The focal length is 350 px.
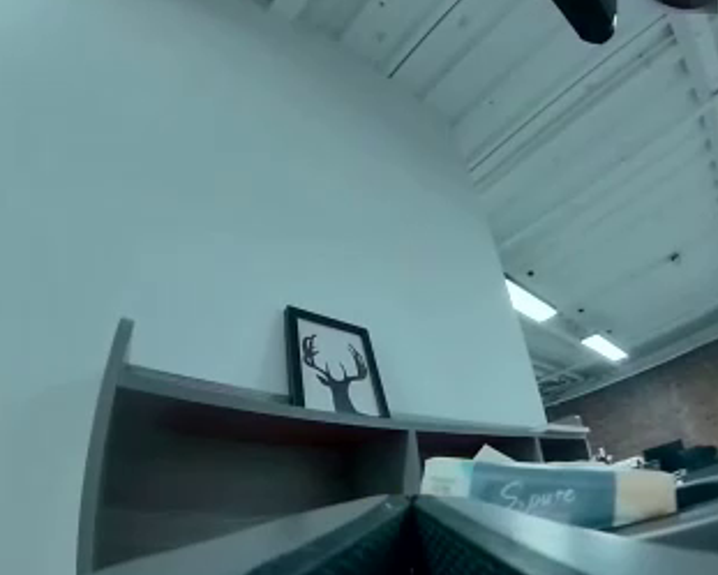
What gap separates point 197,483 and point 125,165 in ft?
1.587

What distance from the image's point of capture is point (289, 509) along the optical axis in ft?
1.226

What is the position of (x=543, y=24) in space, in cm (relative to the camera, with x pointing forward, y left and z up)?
(127.7, -80.7, 124.1)

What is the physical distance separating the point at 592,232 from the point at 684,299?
2200mm

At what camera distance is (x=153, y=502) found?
29.9cm

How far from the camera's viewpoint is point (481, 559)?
64 millimetres

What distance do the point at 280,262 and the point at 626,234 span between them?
287.5cm

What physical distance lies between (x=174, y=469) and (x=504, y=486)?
0.346 meters

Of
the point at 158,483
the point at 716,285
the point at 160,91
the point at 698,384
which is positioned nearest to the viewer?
the point at 158,483

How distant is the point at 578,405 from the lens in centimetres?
424.3

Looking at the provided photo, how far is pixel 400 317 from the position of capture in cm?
70.2

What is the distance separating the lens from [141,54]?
0.651m

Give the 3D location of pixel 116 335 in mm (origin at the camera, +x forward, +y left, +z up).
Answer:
(259, 199, -36)

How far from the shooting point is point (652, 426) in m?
3.459

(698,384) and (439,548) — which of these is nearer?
(439,548)

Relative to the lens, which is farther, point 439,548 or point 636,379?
point 636,379

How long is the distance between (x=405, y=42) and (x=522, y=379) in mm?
1495

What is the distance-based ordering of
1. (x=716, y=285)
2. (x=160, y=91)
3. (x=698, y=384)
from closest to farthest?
(x=160, y=91)
(x=716, y=285)
(x=698, y=384)

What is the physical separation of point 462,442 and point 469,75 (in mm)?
1682

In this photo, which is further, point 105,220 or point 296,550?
point 105,220

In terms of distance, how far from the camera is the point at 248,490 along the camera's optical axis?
360mm

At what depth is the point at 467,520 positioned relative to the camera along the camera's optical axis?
0.079m

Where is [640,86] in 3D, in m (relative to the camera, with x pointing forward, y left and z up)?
(1.429, -1.504, 1.157)
